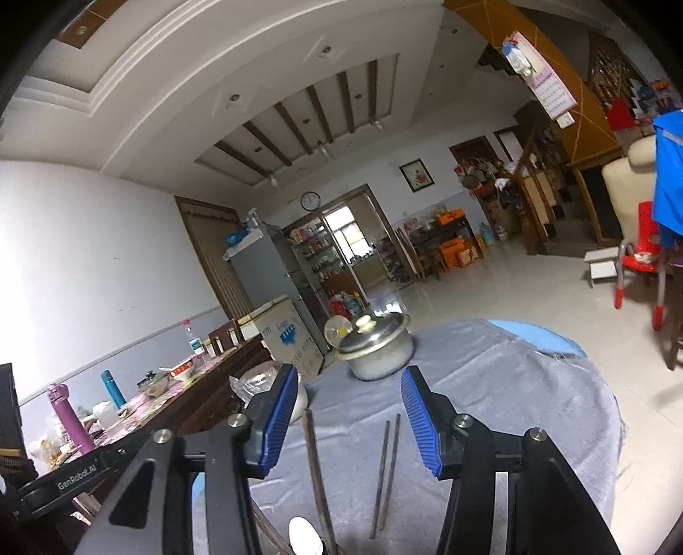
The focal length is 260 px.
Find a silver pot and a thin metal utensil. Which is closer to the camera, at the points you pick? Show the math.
Silver pot: pixel (378, 347), depth ≈ 58.8 cm
Thin metal utensil: pixel (383, 461), depth ≈ 35.2 cm
Compare the depths: 35.2 < 58.8
Closer to the camera: thin metal utensil
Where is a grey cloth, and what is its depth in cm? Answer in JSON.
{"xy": [496, 378], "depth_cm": 39.3}
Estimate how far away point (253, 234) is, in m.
3.03
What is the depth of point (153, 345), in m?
1.52
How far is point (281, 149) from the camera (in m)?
3.28
